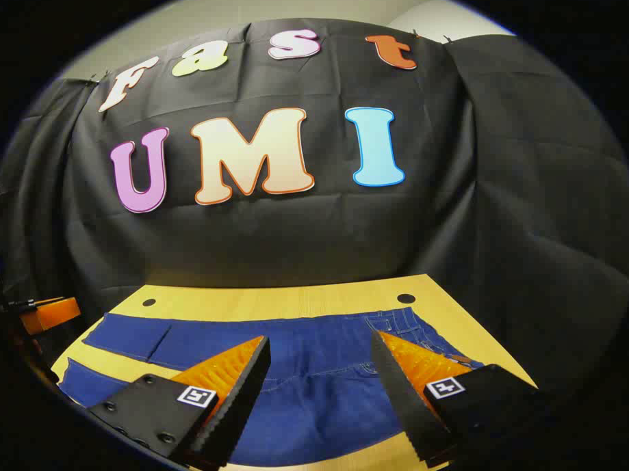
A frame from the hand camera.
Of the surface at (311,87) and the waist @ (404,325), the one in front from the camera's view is the waist @ (404,325).
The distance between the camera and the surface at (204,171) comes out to forty-nine centimetres.
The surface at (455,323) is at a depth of thirty-seven centimetres.
